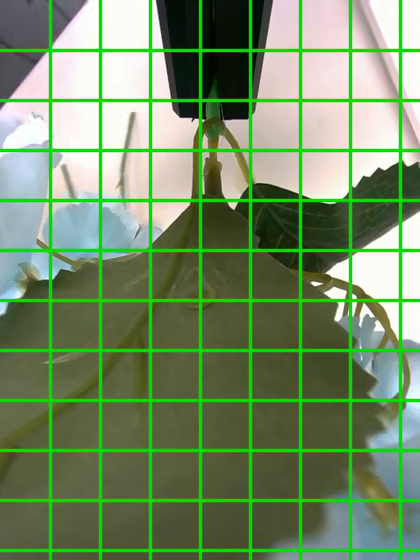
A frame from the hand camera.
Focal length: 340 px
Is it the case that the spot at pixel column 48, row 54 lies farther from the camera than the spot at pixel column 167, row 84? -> Yes.
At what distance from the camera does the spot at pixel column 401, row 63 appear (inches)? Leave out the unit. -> 13.3
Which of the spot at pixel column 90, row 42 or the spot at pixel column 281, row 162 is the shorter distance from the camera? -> spot at pixel column 281, row 162
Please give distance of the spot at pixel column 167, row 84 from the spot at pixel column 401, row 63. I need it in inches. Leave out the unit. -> 11.8
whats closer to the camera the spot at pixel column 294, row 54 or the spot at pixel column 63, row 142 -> spot at pixel column 294, row 54
